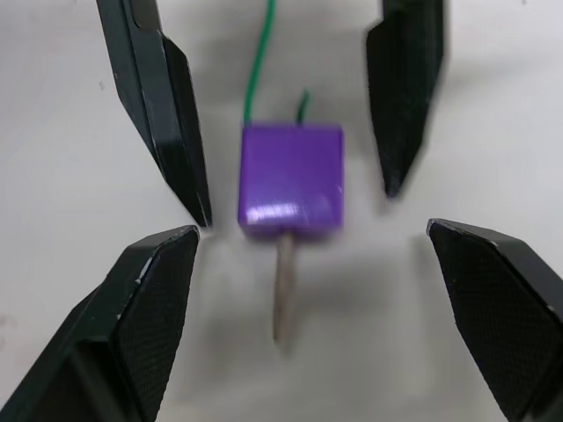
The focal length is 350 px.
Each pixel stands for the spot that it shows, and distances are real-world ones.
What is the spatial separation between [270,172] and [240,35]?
0.258 ft

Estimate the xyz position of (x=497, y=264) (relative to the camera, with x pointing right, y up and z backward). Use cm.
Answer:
(4.5, -1.2, -7.0)

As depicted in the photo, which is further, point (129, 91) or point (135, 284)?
point (129, 91)

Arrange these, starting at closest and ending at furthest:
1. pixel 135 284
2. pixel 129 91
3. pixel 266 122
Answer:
1. pixel 135 284
2. pixel 129 91
3. pixel 266 122

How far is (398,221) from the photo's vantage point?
0.390 feet

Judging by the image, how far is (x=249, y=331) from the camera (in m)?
0.11

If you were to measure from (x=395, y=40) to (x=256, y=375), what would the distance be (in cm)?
10.4

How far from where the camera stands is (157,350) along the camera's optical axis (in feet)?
0.23

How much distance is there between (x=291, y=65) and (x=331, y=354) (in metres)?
0.11

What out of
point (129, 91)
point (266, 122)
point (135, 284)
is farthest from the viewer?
point (266, 122)

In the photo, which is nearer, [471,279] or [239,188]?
[471,279]

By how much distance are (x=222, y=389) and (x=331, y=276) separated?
0.154ft

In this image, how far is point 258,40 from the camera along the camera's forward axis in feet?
0.48

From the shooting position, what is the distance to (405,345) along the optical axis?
0.10m

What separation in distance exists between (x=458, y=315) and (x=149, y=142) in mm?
93

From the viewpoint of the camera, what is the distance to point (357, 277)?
4.43 inches

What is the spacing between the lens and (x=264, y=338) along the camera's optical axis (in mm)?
105

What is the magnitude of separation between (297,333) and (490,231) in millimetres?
61

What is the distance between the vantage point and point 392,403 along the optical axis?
9.7 cm

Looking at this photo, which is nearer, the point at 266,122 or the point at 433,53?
the point at 433,53

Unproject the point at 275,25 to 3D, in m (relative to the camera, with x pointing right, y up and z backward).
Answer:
(-0.002, 0.080, -0.150)

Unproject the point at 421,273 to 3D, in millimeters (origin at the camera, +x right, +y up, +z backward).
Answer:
(46, -22, -113)

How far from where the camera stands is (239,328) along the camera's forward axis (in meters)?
0.11
